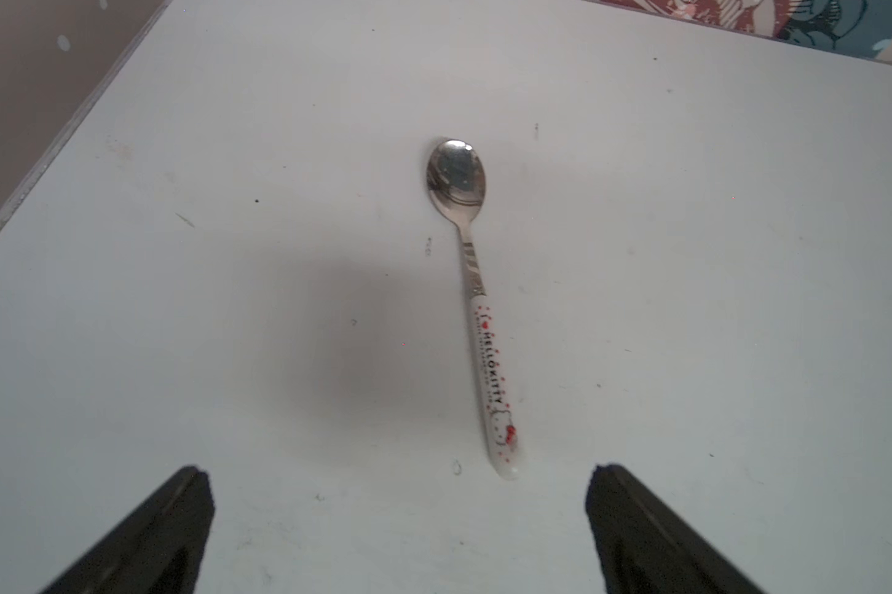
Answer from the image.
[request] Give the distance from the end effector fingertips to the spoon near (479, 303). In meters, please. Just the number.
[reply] 0.133
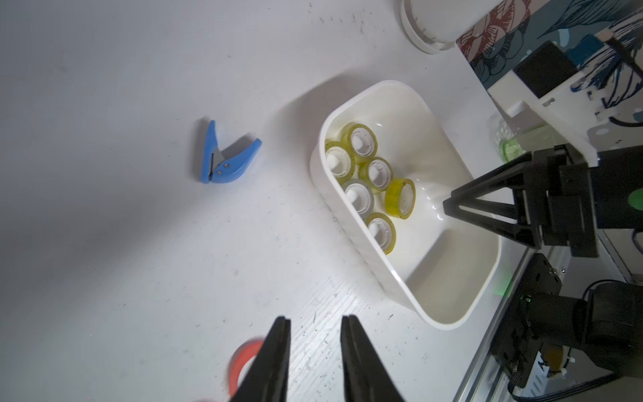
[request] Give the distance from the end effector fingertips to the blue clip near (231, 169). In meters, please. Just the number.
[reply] 0.168
